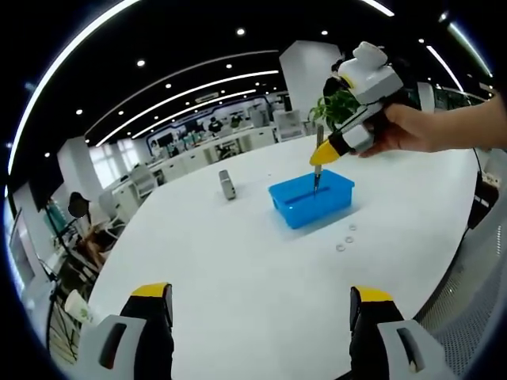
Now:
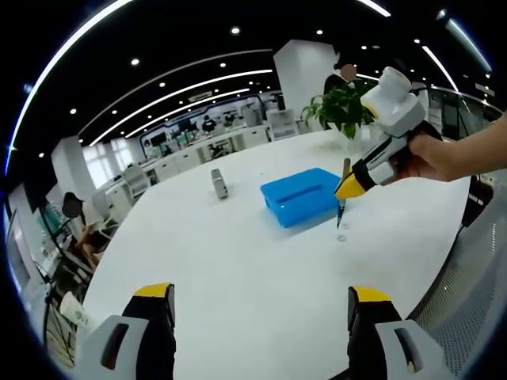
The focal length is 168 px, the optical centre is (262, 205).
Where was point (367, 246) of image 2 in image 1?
[374, 248]
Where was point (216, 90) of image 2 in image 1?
[223, 91]
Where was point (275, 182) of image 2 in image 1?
[283, 183]
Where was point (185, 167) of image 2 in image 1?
[192, 168]
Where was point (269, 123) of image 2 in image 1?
[276, 124]
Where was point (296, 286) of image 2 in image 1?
[304, 287]
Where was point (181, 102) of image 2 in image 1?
[187, 103]
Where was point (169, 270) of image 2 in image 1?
[177, 270]
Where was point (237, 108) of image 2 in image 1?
[243, 109]
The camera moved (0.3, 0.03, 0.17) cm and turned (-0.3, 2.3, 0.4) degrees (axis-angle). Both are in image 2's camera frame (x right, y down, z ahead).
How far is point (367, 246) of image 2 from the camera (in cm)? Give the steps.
In image 1: (374, 248)
Lens distortion: too large to triangulate
Depth: about 23.3 cm
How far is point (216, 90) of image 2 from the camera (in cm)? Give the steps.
In image 1: (223, 91)
Lens distortion: too large to triangulate
Depth: about 419.8 cm
